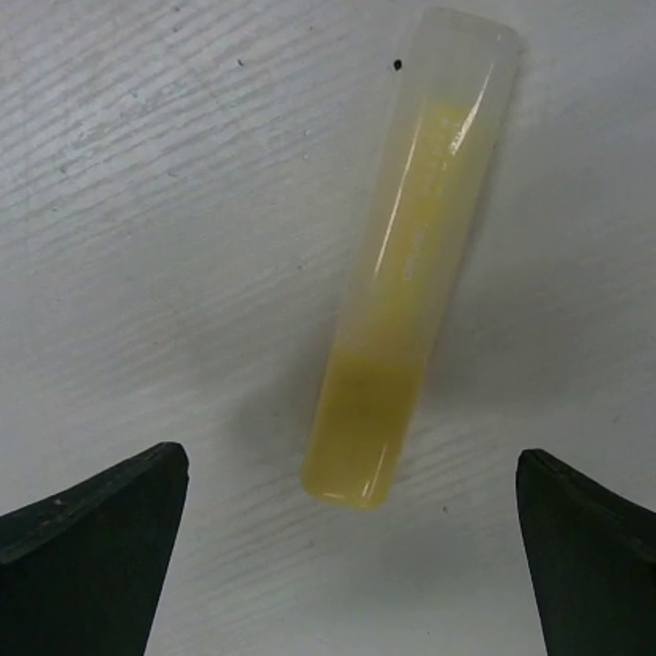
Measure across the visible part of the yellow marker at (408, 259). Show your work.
Physical span: about 2.4 cm
Endpoints: (360, 247), (458, 273)
Span in pixels = sqrt((458 - 360)^2 + (273 - 247)^2) = 101 px
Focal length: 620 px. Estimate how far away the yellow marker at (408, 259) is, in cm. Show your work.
Distance = focal length * physical span / span in pixels = 620 * 2.4 / 101 = 14.7 cm
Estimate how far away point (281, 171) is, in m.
0.146
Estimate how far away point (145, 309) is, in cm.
15.8
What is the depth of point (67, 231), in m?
0.151
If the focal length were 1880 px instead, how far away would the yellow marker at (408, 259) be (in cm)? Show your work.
Distance = focal length * physical span / span in pixels = 1880 * 2.4 / 101 = 44.7 cm
